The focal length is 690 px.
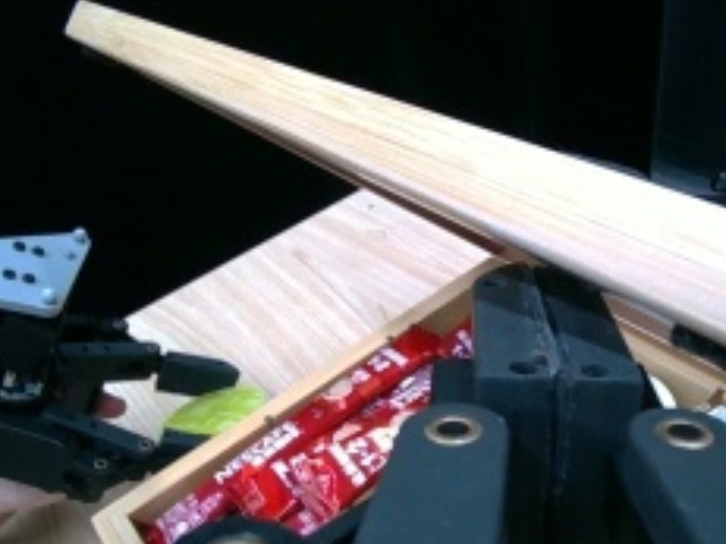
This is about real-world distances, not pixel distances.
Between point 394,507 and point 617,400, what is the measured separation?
31 mm

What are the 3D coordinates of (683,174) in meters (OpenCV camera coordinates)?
(0.807, -0.248, 1.632)

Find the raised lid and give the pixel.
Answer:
(485, 187)

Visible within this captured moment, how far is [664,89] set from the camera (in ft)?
5.134

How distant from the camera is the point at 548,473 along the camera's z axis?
0.262ft

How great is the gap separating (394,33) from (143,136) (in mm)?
449

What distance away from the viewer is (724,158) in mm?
1505

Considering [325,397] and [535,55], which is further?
[535,55]

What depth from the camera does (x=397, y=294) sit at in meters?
0.491

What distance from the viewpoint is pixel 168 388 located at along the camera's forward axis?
386 millimetres

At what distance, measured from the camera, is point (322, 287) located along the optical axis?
1.704 ft

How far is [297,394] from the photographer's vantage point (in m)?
0.323

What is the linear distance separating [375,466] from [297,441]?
4.0 cm

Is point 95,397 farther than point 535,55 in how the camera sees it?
No

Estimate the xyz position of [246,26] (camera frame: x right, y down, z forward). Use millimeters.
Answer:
(-161, -351, 1033)

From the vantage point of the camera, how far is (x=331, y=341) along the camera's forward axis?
18.40 inches

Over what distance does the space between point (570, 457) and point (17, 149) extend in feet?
3.192

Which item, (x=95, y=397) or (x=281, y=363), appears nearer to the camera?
(x=95, y=397)
